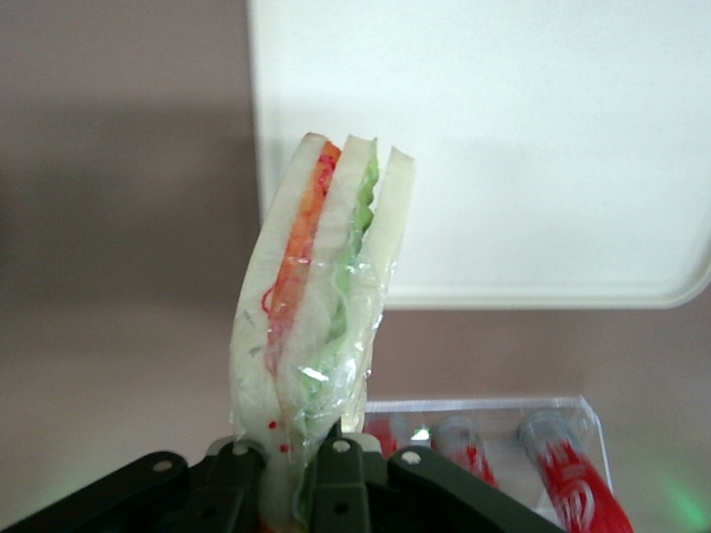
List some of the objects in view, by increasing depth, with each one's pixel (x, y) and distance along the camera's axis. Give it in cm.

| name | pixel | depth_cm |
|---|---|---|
| white tray | [560, 149] | 31.8 |
| red bottle | [580, 498] | 38.3 |
| red bottle | [457, 438] | 43.8 |
| clear plastic container | [497, 421] | 44.7 |

